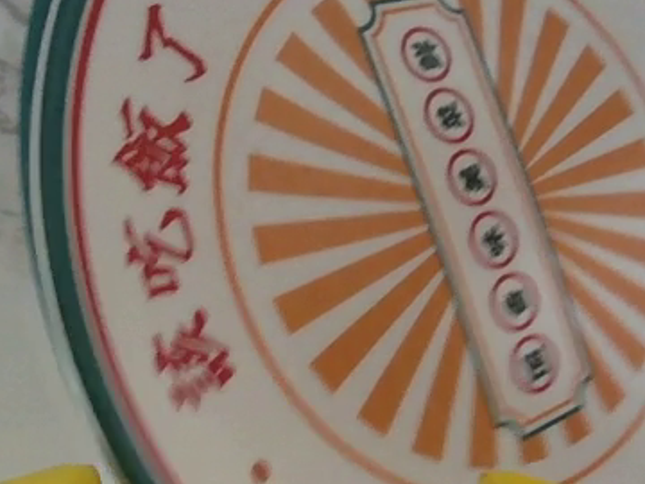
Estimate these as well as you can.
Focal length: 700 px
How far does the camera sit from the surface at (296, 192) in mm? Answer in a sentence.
The surface at (296, 192) appears at a camera distance of 130 mm.
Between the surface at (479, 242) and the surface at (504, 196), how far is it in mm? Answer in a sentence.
The distance from the surface at (504, 196) to the surface at (479, 242) is 13 mm.
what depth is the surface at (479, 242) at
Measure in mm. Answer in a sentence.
From the viewpoint of this photo, the surface at (479, 242) is 146 mm away.
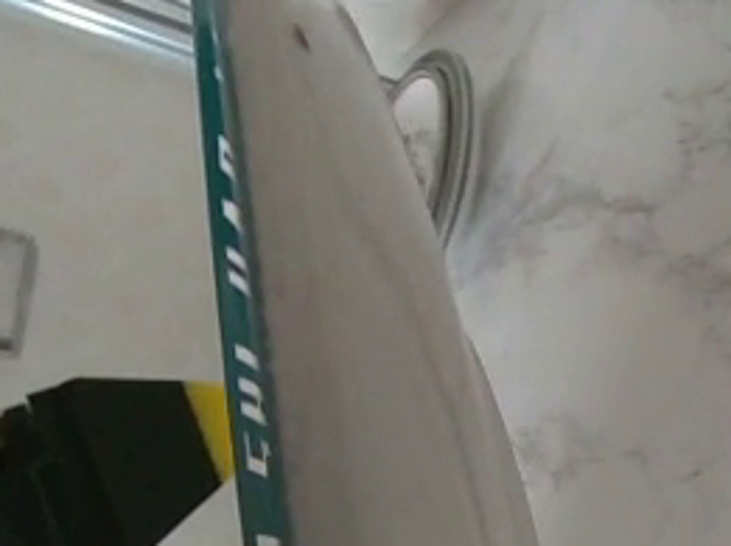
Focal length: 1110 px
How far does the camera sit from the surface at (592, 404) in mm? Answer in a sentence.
The surface at (592, 404) appears at a camera distance of 475 mm.
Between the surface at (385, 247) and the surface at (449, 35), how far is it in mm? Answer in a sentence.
The distance from the surface at (449, 35) to the surface at (385, 247) is 753 mm.
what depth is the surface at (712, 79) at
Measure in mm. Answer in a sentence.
From the viewpoint of this photo, the surface at (712, 79) is 453 mm away.
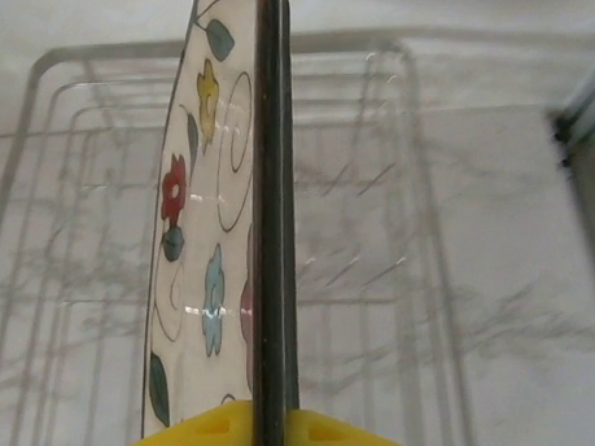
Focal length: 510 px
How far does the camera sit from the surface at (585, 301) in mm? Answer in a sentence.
The surface at (585, 301) appears at a camera distance of 442 mm.
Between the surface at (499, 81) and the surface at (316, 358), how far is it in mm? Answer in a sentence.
The distance from the surface at (316, 358) to the surface at (499, 81) is 303 mm.
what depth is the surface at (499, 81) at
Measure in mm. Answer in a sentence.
From the viewpoint of this photo, the surface at (499, 81) is 484 mm away.
